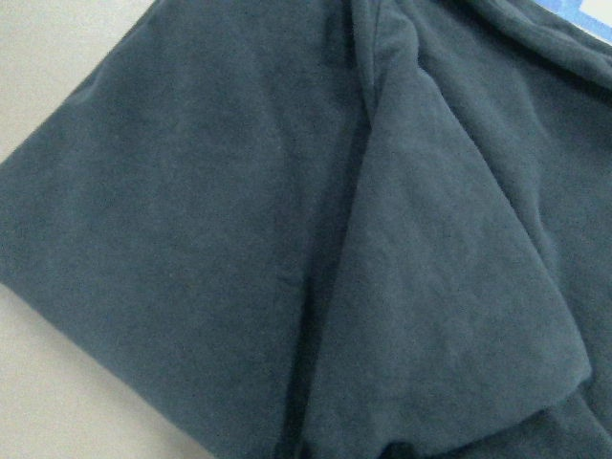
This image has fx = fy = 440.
<question>what is distance of the spot at pixel (9, 80) to the camera
Roughly is fine. Write numbers in words.</question>
<answer>two hundred eight millimetres</answer>
<question>How far does the spot at pixel (60, 275) lie from the point of view of this shot? Roughly is fine. Write numbers in words.</question>
<answer>one hundred seventy-one millimetres</answer>
<question>How far is the spot at pixel (109, 316) from me, looking through this camera? Roughly is fine. Write numbers in words.</question>
<answer>one hundred sixty-seven millimetres</answer>
<question>How far does the camera sit from the spot at pixel (535, 238)? Roughly is fine. Write numbers in words.</question>
<answer>one hundred ninety-seven millimetres</answer>
<question>Checking: how far is the spot at pixel (323, 156) from my camera right now? Roughly is fine. Write numbers in words.</question>
<answer>one hundred ninety millimetres</answer>
<question>Between the spot at pixel (535, 238) and the spot at pixel (9, 80), what's the distance? Roughly is fine. Write numbers in words.</question>
<answer>two hundred fifty-four millimetres</answer>
<question>Depth estimate for the spot at pixel (593, 281), please. Roughly is fine. Write numbers in words.</question>
<answer>one hundred ninety-nine millimetres</answer>
<question>Give me the range from the camera to the spot at pixel (332, 39). Roughly is fine. Write numbers in words.</question>
<answer>two hundred seven millimetres</answer>
